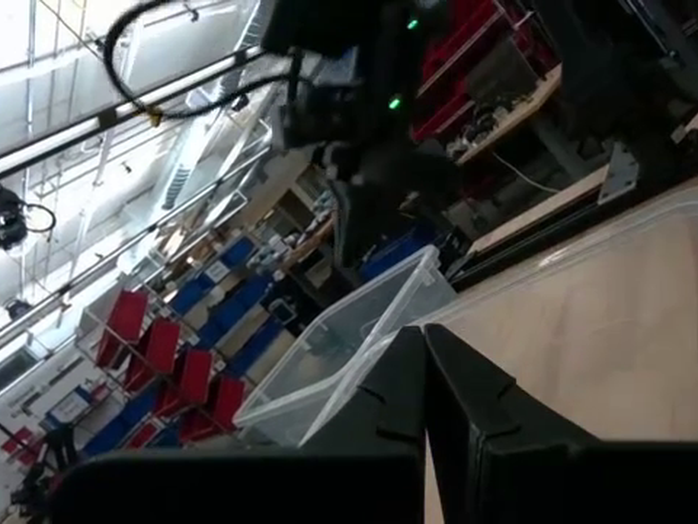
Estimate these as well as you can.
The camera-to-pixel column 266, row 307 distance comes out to 4.1 m.
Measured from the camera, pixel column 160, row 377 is 3.4 m away.
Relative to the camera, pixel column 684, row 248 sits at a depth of 0.4 m.
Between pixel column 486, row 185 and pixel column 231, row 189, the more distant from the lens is pixel column 231, row 189.
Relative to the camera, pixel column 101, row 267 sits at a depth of 4.7 m.
